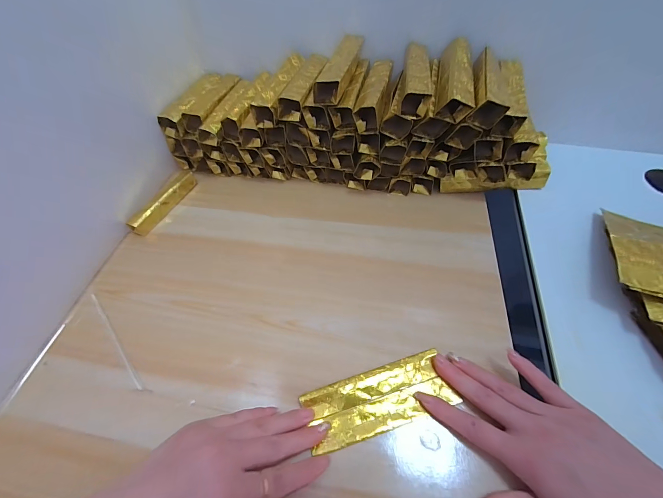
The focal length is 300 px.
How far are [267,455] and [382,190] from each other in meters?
0.329

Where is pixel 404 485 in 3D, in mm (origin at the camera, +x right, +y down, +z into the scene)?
(55, 179, 225)

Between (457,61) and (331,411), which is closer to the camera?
(331,411)

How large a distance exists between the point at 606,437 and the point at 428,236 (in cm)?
22.5

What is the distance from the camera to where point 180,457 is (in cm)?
19.2

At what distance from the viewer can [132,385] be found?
10.60 inches

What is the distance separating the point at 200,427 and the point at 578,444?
26.1cm

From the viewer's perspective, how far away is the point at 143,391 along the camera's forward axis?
26.7 centimetres

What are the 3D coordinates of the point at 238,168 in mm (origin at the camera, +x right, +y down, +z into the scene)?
(-140, -121, 445)

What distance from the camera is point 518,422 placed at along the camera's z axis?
221 millimetres

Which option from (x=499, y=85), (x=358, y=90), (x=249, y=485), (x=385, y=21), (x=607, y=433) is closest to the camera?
(x=249, y=485)

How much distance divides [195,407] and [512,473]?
254 millimetres

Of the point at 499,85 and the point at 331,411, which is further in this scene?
the point at 499,85

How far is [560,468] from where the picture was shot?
0.195 meters

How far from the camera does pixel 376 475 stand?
0.230 metres

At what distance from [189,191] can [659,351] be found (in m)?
0.557

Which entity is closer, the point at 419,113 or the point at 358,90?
the point at 419,113

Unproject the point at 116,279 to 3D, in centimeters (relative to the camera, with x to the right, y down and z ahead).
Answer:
(-24.6, 3.5, 34.0)

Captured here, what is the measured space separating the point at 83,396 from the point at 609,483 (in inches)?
15.78

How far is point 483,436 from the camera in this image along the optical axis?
22.4 centimetres

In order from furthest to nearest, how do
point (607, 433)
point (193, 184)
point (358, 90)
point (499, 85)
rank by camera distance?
point (193, 184), point (358, 90), point (499, 85), point (607, 433)

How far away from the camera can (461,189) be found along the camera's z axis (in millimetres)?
407

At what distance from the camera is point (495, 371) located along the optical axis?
10.43 inches
